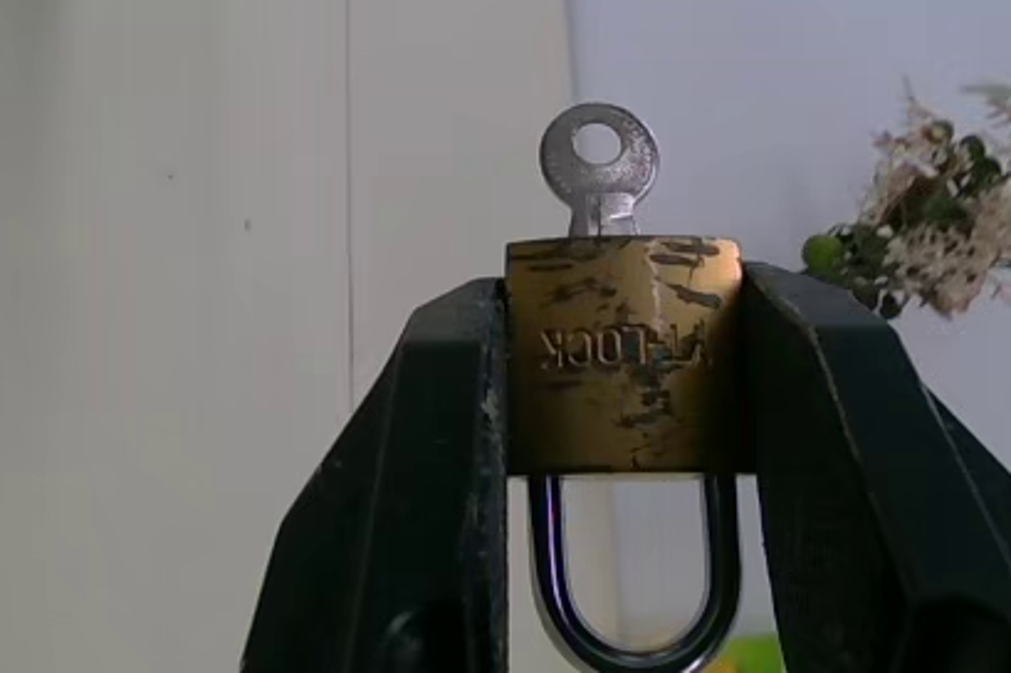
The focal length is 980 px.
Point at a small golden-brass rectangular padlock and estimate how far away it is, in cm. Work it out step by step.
Pixel: (621, 320)
Endpoints: (623, 236), (626, 471)
Size in the image = √((626 − 623)² + (471 − 236)²) = 235 px
Actual size ≈ 2.2 cm
Depth = focal length × actual size ÷ size in the image = 980 × 2.2 ÷ 235 = 9.2 cm
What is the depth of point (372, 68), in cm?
38.0
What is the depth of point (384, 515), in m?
0.066
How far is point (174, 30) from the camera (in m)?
0.253
